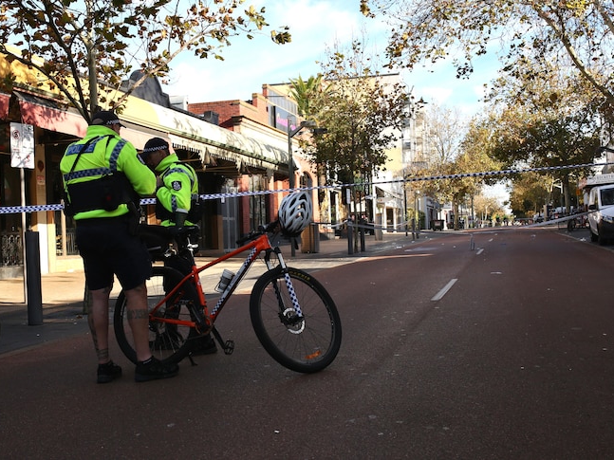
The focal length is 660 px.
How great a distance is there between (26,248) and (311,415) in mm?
5579

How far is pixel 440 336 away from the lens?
624 cm

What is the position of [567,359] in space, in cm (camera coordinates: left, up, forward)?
(-200, -100, 507)

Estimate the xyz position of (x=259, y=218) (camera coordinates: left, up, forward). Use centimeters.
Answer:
(234, 56, 3269)

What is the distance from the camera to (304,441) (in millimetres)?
3428

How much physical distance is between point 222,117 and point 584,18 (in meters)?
18.7

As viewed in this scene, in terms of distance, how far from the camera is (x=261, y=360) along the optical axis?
534 cm

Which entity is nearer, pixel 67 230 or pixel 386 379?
pixel 386 379

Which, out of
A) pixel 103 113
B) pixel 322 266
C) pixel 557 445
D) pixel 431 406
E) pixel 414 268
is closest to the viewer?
pixel 557 445

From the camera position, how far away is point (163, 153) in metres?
5.31

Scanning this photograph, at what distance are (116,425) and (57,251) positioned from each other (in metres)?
14.6

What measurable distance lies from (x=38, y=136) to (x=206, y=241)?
1172 cm

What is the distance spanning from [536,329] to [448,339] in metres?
0.98

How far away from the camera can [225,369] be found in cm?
508

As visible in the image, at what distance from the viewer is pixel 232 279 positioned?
4980 mm

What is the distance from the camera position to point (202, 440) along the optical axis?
11.5ft

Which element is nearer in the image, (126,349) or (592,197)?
(126,349)

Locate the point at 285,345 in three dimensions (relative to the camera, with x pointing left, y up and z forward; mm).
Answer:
(155, -826, 4725)

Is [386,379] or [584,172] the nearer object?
[386,379]

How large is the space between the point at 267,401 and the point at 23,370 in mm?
2529

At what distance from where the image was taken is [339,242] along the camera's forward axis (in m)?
37.8

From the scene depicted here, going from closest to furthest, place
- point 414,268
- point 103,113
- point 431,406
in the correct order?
point 431,406 < point 103,113 < point 414,268

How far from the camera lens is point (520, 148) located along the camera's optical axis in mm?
43519
